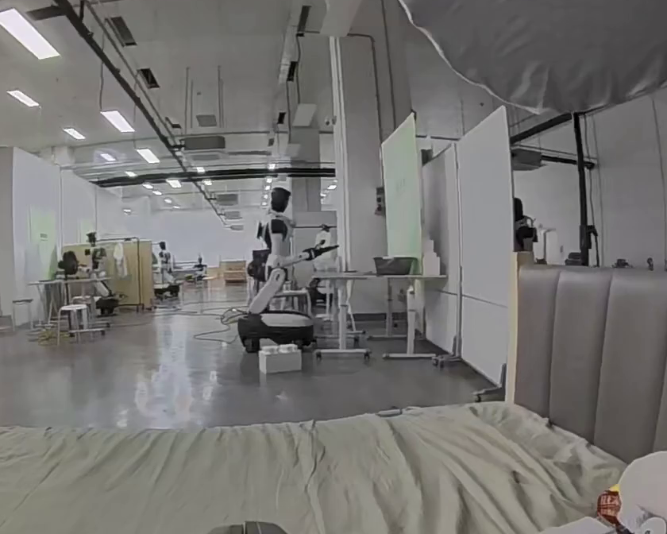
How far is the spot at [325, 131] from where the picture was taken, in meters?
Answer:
7.27
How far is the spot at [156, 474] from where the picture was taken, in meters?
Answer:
0.70
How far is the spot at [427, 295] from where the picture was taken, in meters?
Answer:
4.31
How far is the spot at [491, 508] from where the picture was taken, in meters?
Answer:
0.59
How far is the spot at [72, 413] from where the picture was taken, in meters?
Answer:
2.42
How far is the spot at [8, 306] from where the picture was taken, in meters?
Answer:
5.51
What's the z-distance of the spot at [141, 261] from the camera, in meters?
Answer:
6.50
